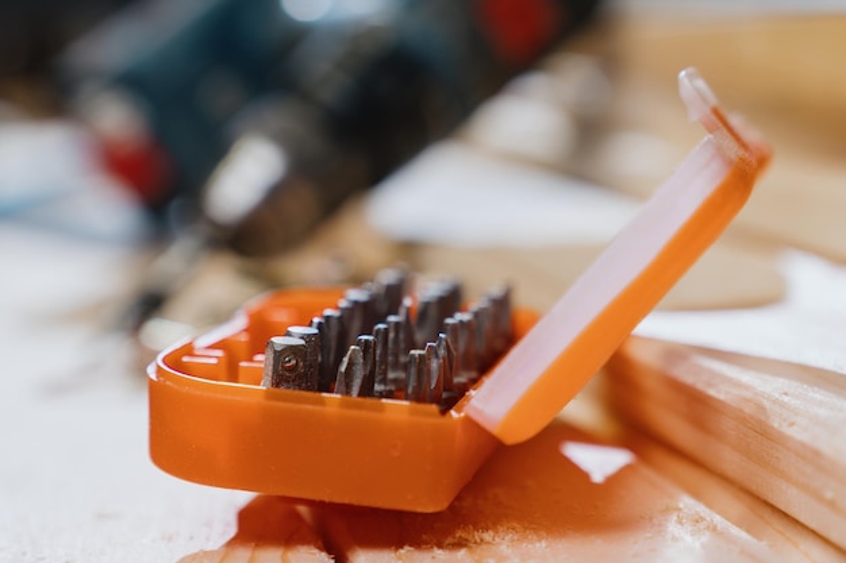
Seen from the camera, the metal screwdriver bit near (325, 355) lies at a depth of 0.222 metres.
The screwdriver bit near (381, 362) has a depth from the camera of 0.219 metres.
In camera coordinates, the orange plastic case has a depth of 0.206 metres.
Seen from the camera, the open case lid lies at a depth of 0.209 metres.
Looking through the camera, the point at (179, 461) is about 0.210 metres away.
From the lens, the point at (222, 408) is about 0.205 metres away.
